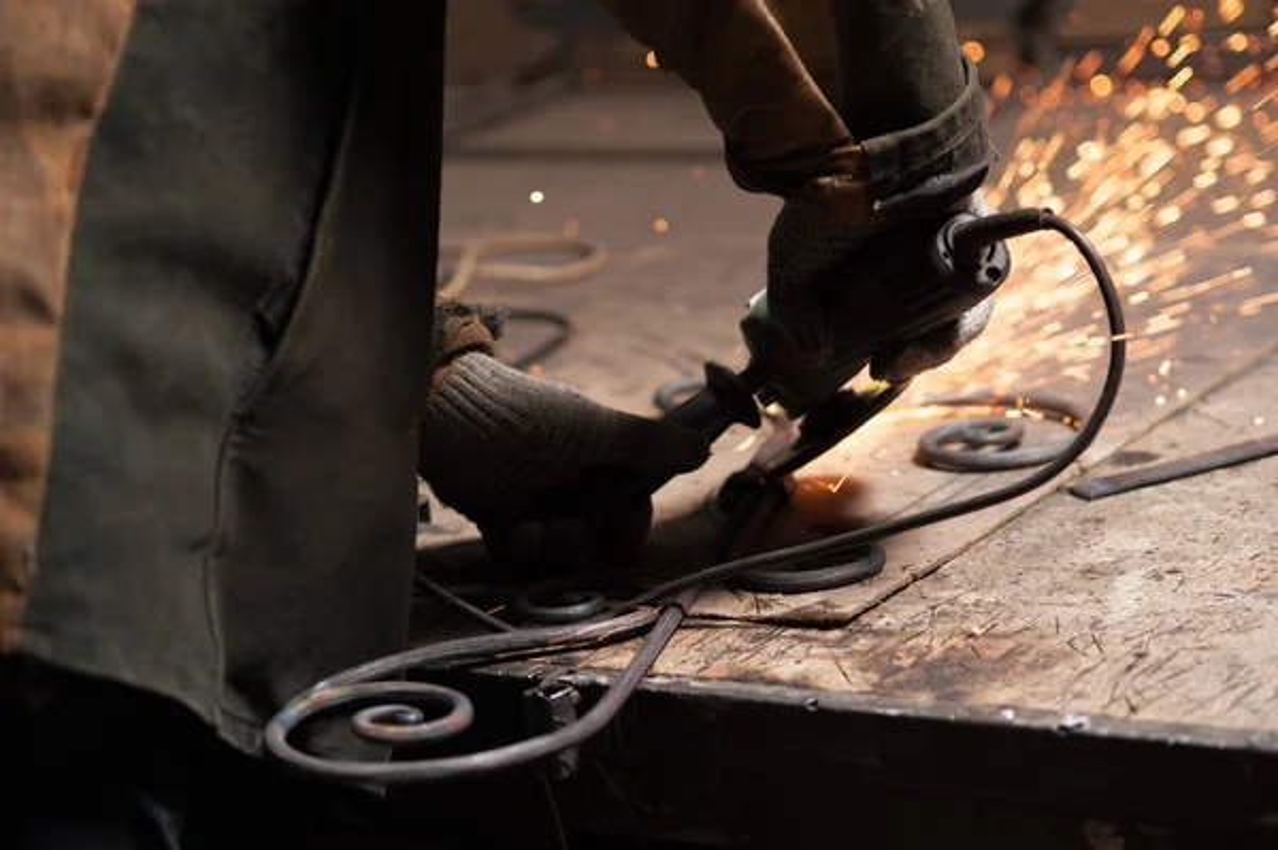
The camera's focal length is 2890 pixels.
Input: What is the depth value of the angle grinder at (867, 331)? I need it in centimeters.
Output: Close to 191 centimeters.
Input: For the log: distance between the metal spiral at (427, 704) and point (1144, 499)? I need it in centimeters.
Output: approx 57 centimeters
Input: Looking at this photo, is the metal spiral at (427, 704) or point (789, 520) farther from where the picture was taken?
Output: Point (789, 520) is deeper.
